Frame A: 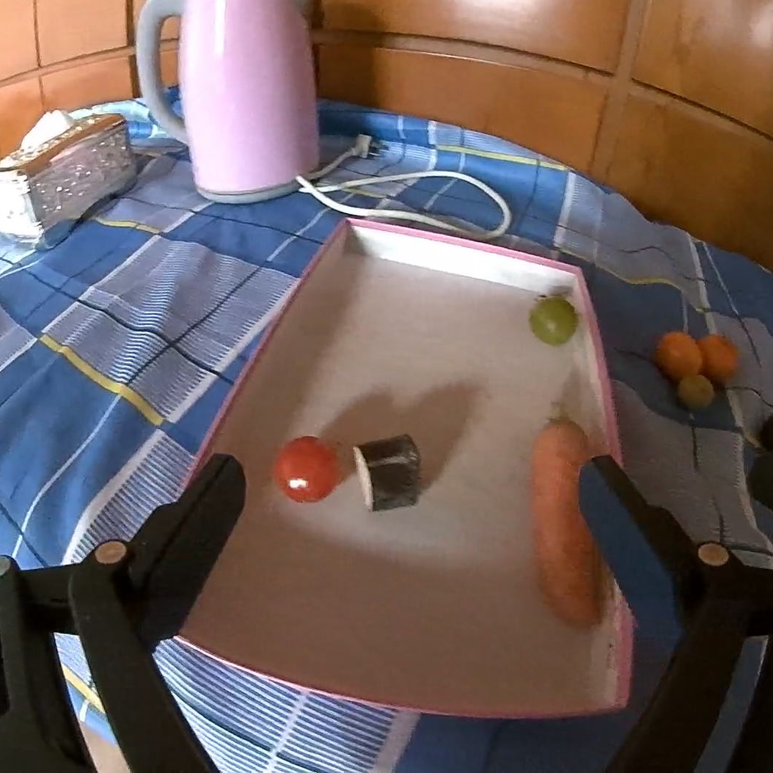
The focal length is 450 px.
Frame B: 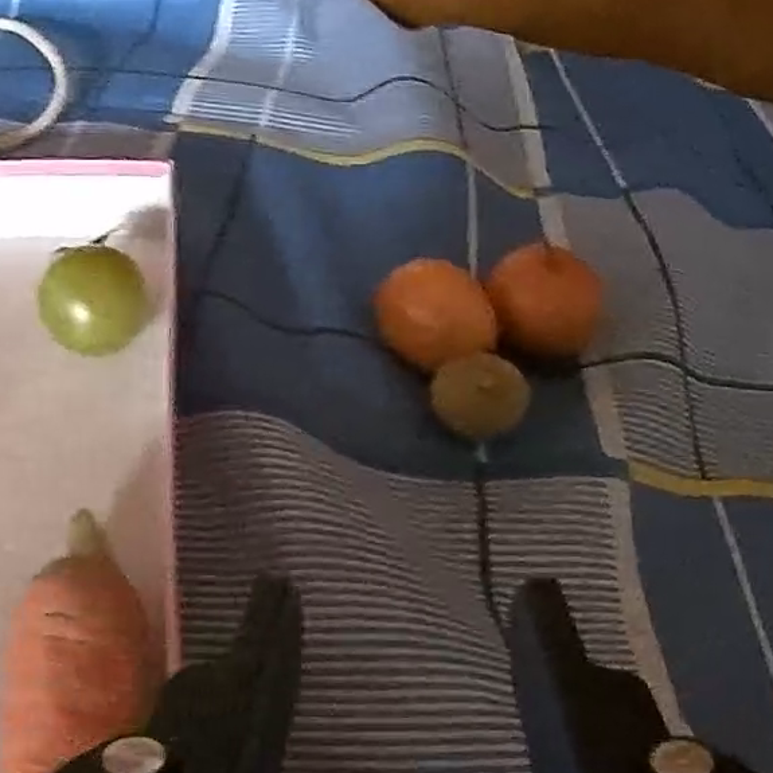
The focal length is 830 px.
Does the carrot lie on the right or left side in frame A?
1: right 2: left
1
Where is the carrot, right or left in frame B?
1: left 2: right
1
